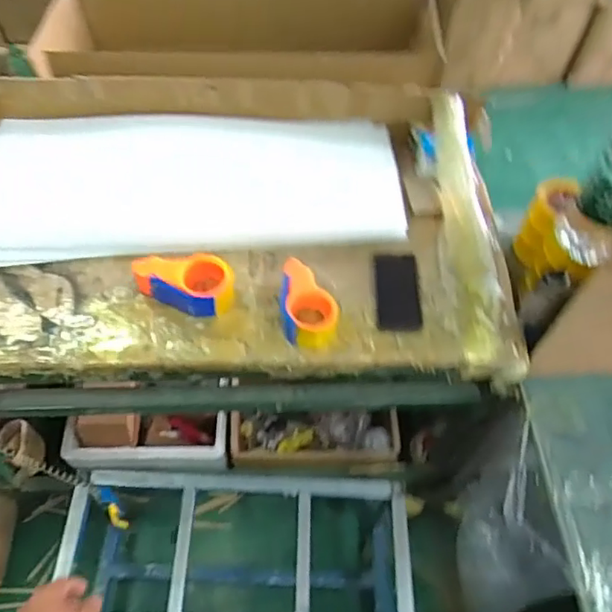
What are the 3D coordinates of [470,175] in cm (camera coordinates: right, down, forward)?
(31.2, -24.8, 109.6)

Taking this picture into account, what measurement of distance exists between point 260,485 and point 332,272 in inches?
20.36

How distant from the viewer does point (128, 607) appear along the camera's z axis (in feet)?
4.563

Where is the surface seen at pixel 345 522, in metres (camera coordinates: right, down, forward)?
(0.104, 0.566, 1.509)

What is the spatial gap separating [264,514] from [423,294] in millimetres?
786

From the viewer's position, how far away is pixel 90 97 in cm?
111.2

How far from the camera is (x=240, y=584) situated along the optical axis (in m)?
1.369

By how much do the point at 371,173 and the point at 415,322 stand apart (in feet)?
1.024

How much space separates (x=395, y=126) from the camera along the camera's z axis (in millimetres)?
1183

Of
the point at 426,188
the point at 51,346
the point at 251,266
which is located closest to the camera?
the point at 51,346

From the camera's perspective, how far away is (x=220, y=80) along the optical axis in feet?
3.651

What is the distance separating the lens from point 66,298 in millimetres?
959

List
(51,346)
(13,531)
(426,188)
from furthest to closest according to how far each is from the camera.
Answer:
1. (13,531)
2. (426,188)
3. (51,346)

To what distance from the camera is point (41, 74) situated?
1.132 meters

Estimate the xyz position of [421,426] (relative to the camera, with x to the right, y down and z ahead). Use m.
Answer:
(0.290, 0.303, 1.444)

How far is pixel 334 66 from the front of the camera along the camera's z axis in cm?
125.2

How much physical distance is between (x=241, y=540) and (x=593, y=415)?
35.93 inches

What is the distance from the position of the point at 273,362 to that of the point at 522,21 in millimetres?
2331

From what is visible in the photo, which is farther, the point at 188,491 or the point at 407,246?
the point at 188,491

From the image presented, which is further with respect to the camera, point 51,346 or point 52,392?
point 52,392

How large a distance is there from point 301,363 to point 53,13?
0.948 metres

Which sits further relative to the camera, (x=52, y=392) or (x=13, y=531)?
(x=13, y=531)

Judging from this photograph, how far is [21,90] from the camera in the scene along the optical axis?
1.098 metres
